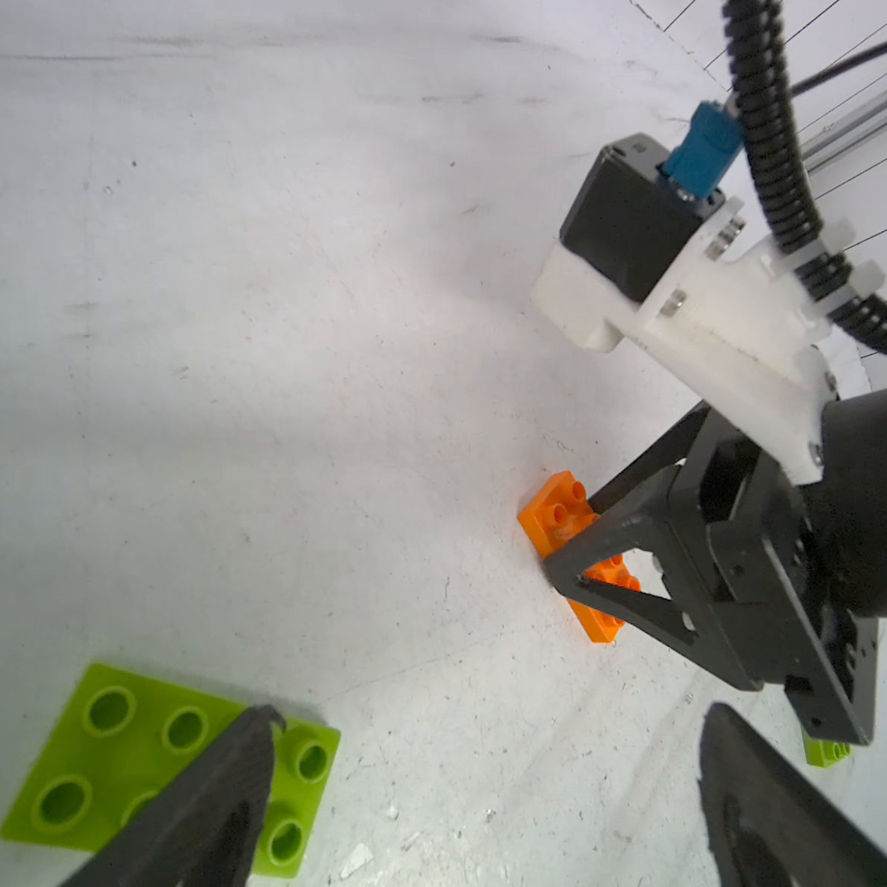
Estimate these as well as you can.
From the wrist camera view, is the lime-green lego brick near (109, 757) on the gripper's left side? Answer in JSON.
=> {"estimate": true}
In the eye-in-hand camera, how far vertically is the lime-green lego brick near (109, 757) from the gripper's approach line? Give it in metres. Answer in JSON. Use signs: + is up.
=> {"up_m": -0.018}
